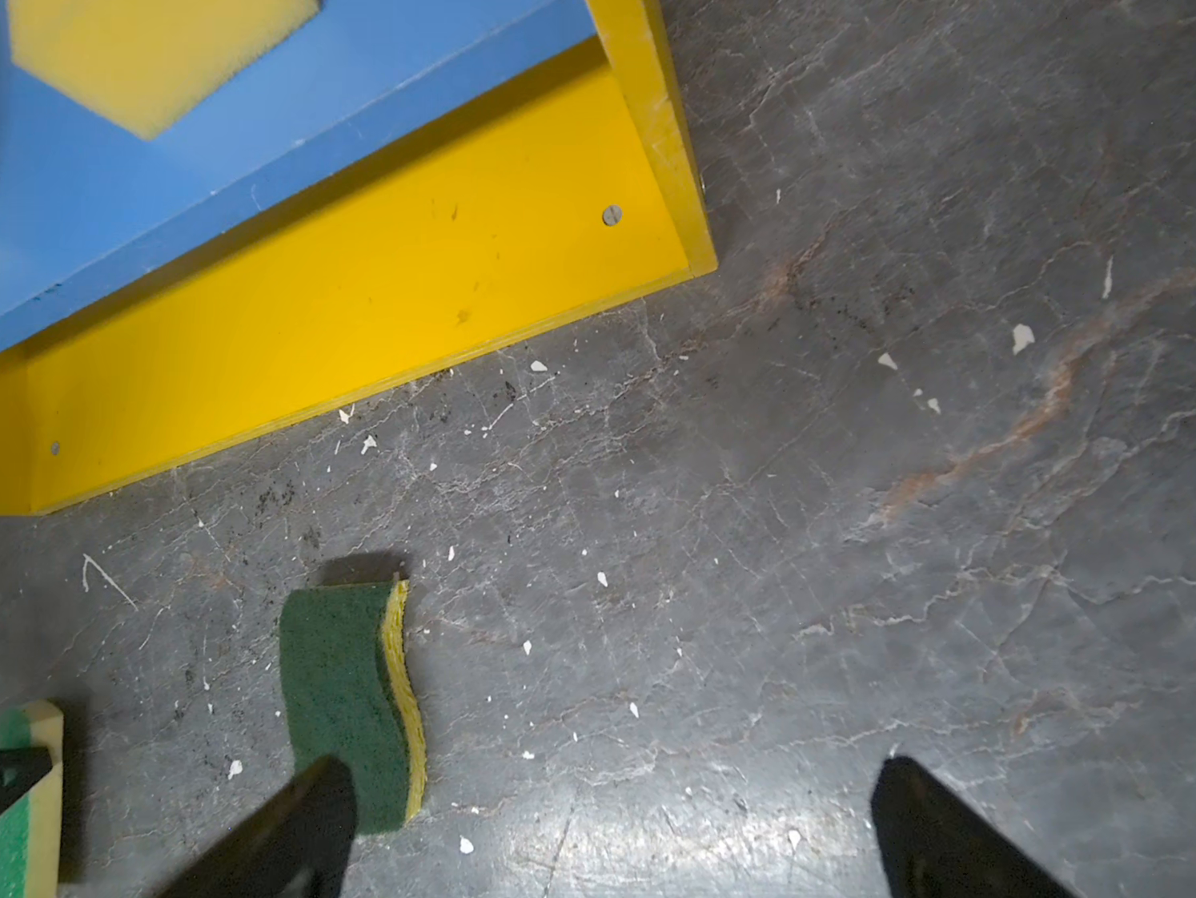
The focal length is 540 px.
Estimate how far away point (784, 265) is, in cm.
24.1
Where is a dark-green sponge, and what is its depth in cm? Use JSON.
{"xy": [353, 714], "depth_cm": 26.5}
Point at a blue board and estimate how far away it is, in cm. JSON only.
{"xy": [102, 203], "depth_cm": 16.8}
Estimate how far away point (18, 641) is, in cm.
39.8
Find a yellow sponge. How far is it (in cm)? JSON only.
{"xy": [134, 53], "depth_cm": 14.1}
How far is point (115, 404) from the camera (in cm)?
36.3
